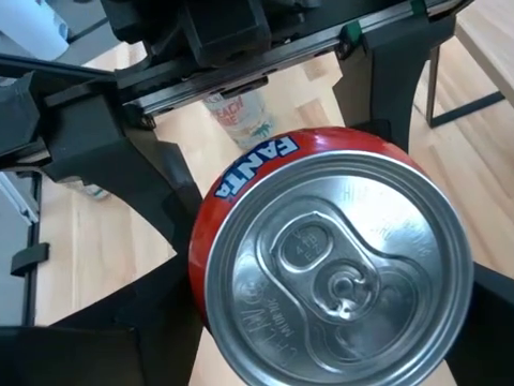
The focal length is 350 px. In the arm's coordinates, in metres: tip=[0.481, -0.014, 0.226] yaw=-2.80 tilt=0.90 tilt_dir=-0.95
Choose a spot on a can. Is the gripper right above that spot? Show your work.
Can: pixel (332, 268)
Going straight down, the gripper lands at: (318, 254)
Error right in the picture ≈ 0.011 m
Error up in the picture ≈ -0.014 m
Picture right, in the arm's axes = (cos(yaw), sin(yaw)) = (cos(-2.80), sin(-2.80)) = (-0.942, -0.335)
Picture up, in the arm's axes = (-sin(yaw), cos(yaw)) = (0.335, -0.942)
Move = error right × picture right + error up × picture up = 0.011 × (-0.942, -0.335) + (-0.014) × (0.335, -0.942) = (-0.015, 0.010) m
New position = tip + move = (0.481, -0.014) + (-0.015, 0.010) = (0.466, -0.004) m
Length of the move = √((-0.015)² + 0.010²) = 0.018 m
Lined up (within 0.02 m)? 0.018 < 0.02, so yes
